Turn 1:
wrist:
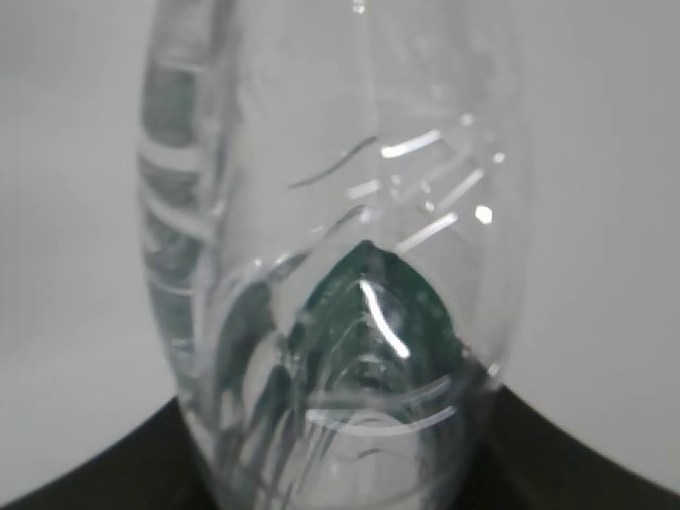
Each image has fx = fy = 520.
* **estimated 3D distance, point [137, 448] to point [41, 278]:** 235 millimeters
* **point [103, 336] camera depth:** 320 millimeters
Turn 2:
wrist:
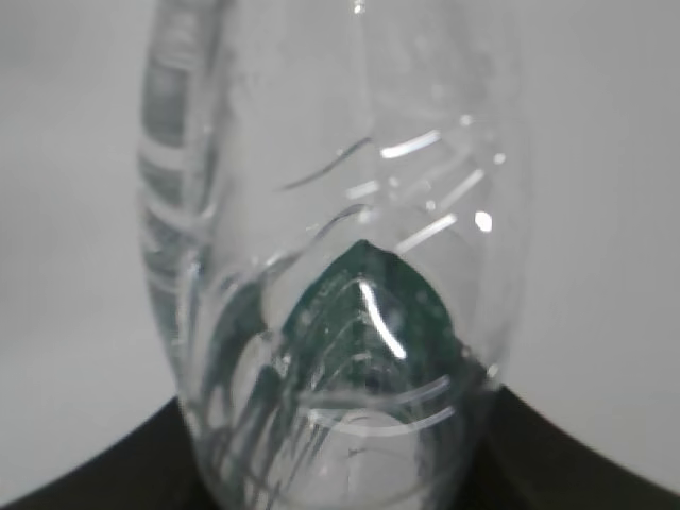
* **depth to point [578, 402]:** 380 millimeters
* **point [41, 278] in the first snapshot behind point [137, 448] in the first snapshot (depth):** 198 millimeters
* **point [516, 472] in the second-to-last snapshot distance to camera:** 66 millimeters
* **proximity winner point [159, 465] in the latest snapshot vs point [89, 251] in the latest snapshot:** point [159, 465] in the latest snapshot
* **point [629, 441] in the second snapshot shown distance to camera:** 383 millimeters
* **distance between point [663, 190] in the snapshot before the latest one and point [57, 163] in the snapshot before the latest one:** 391 millimeters
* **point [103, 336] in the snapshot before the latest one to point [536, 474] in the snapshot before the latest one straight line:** 308 millimeters
